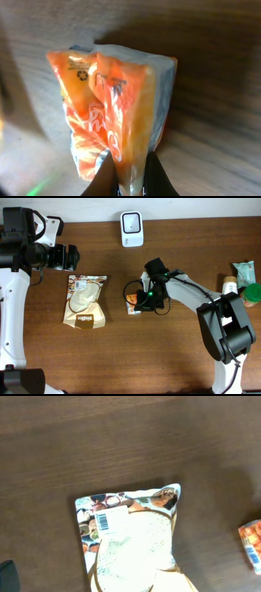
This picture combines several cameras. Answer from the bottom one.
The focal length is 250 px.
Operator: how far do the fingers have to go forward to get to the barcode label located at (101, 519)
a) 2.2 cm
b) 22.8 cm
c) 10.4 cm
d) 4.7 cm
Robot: b)
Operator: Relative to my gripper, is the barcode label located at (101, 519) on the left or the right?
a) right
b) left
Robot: b)
